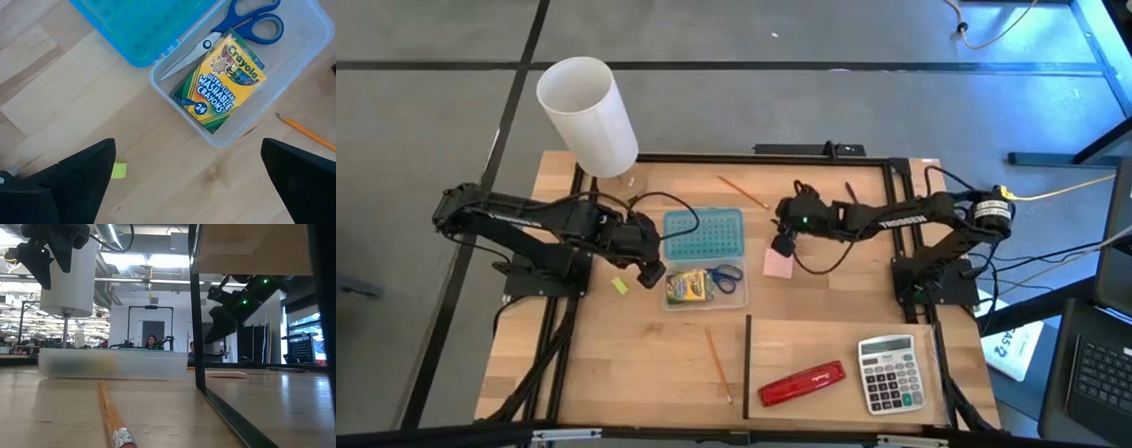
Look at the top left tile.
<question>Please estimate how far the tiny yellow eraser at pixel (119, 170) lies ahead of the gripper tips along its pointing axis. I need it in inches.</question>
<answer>roughly 5.2 inches</answer>
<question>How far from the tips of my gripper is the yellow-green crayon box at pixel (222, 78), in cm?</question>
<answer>roughly 15.4 centimeters</answer>
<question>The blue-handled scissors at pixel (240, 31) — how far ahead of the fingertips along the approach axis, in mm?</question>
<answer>roughly 189 millimeters</answer>
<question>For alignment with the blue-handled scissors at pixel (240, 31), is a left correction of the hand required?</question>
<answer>no</answer>
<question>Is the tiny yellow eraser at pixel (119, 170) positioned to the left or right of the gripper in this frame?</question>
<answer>left</answer>
